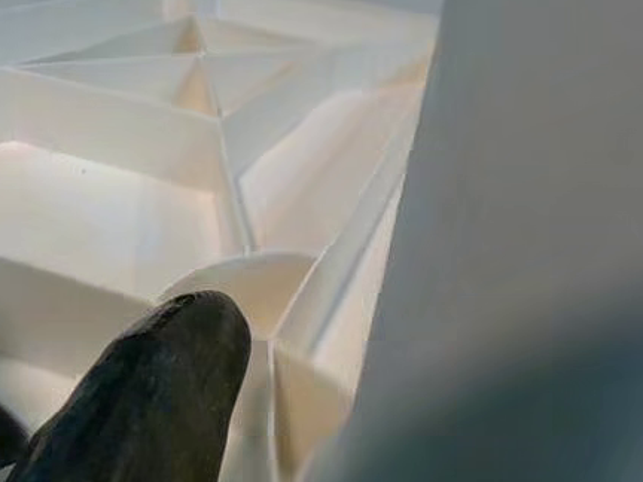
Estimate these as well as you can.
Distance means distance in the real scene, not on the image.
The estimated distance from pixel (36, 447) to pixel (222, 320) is 30 mm.
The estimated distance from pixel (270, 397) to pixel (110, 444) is 48 mm.
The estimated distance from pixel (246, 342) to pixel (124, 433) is 35 mm.
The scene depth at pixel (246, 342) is 97 mm.
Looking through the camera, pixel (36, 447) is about 69 mm away.
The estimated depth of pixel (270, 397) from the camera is 108 mm.
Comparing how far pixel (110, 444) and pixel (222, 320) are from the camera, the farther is pixel (222, 320).
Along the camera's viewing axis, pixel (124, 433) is 64 mm out.
